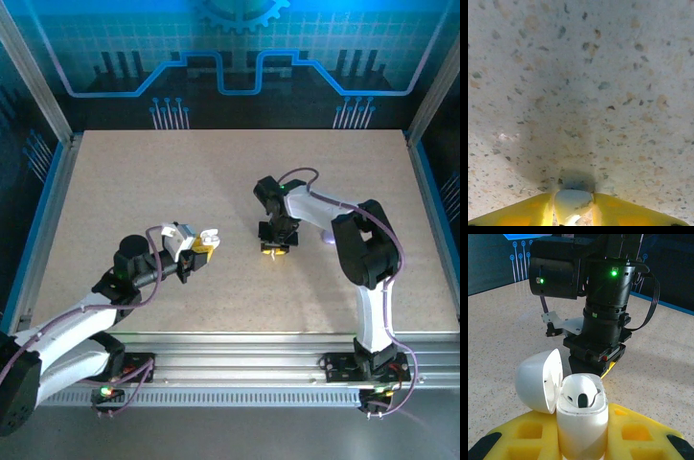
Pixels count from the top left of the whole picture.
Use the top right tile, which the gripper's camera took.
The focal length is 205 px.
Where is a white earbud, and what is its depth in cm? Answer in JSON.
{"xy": [571, 205], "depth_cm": 8.3}
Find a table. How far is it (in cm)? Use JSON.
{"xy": [568, 78], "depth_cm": 6.6}
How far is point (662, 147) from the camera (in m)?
0.075
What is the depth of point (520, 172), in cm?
8.9
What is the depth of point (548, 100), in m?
0.070
